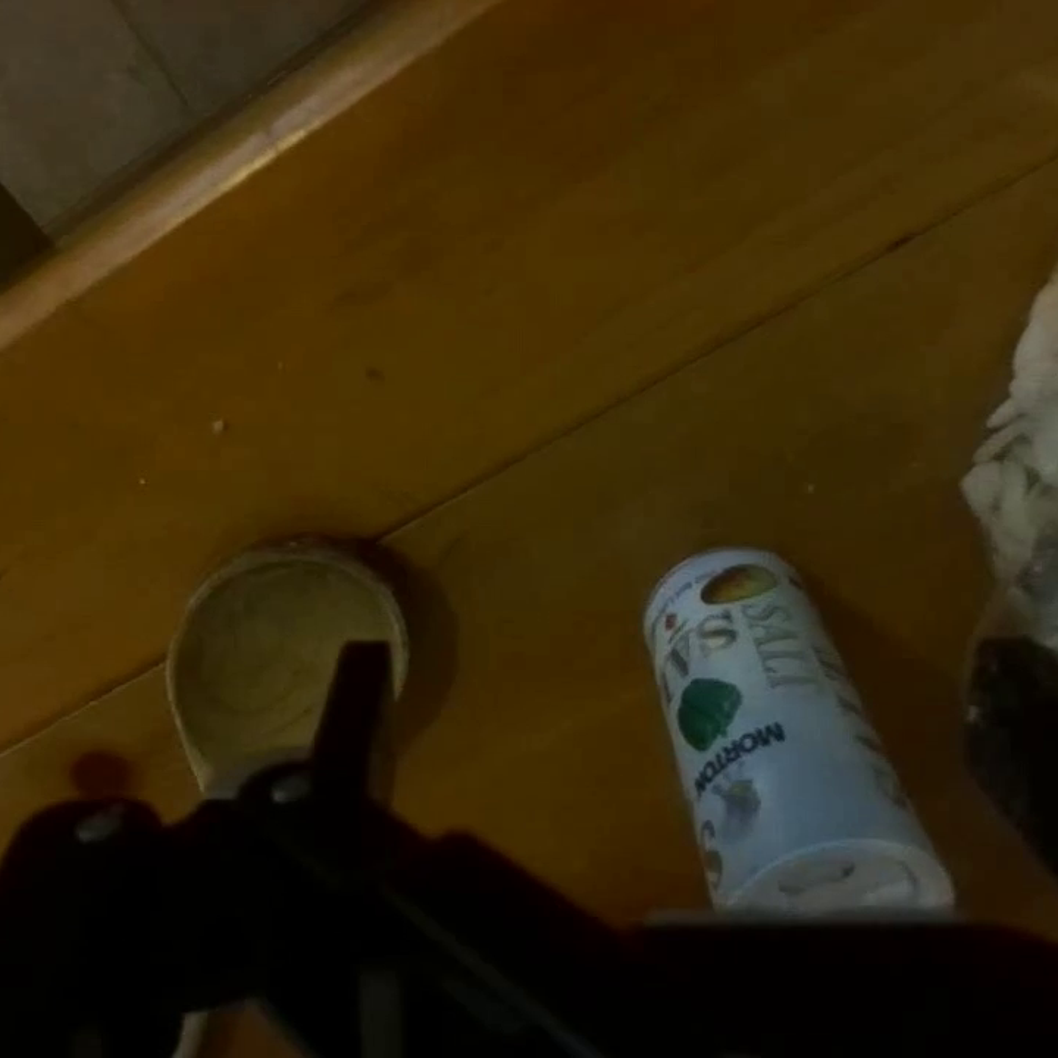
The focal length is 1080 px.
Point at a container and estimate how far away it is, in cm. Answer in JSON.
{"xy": [808, 835], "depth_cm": 18.7}
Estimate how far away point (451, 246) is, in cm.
22.0
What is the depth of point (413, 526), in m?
0.253
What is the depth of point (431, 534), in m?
0.254
